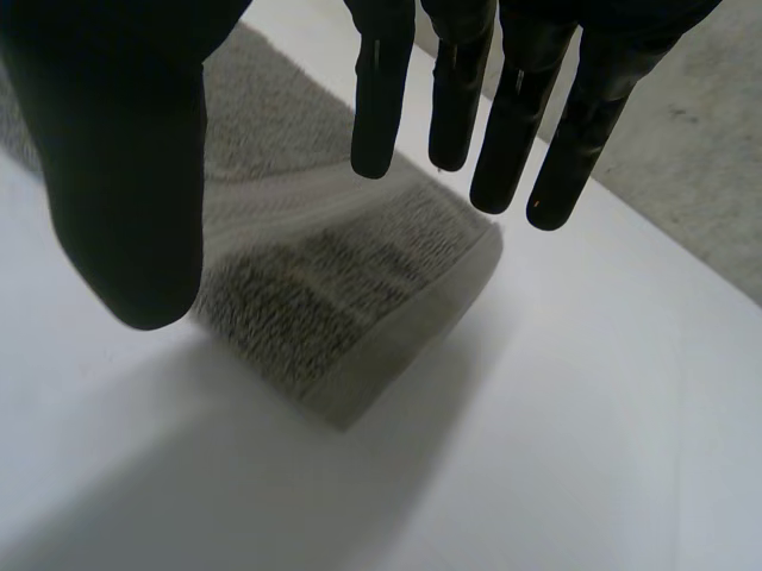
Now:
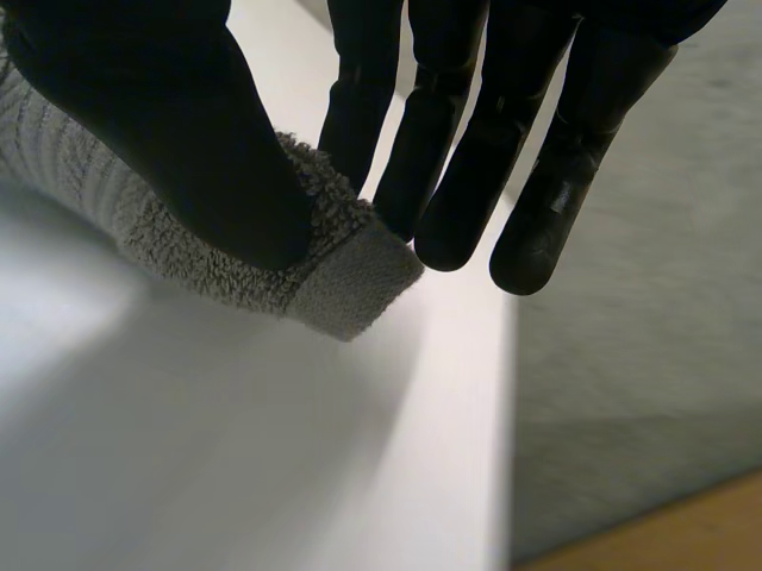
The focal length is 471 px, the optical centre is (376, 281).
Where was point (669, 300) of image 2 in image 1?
out of view
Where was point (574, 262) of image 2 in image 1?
out of view
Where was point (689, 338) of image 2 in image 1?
out of view
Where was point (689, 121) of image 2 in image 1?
out of view
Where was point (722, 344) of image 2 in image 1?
out of view
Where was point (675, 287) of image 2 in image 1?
out of view
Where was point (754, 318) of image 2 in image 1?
out of view
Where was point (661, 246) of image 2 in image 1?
out of view
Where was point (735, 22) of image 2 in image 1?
out of view
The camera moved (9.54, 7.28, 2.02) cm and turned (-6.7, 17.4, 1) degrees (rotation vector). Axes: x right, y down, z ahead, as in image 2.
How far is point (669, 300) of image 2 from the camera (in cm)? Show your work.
In image 1: out of view, so can't triangulate
Estimated depth ~ 62.7 cm
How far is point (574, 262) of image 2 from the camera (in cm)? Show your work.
In image 1: out of view, so can't triangulate
Estimated depth ~ 64.1 cm
